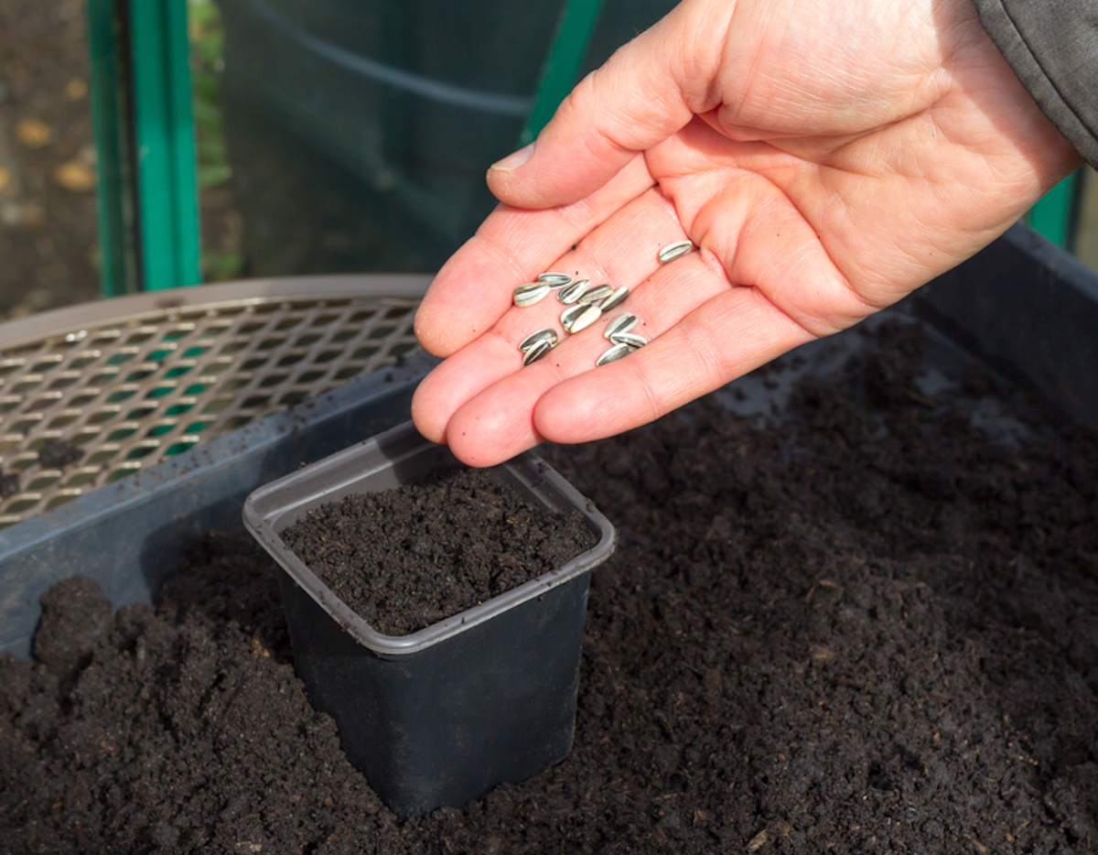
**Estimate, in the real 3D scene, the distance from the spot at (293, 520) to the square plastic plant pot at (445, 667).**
About 6.4cm.

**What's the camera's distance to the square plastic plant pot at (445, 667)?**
About 44.4cm.

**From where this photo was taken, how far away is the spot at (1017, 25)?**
About 46.4cm.

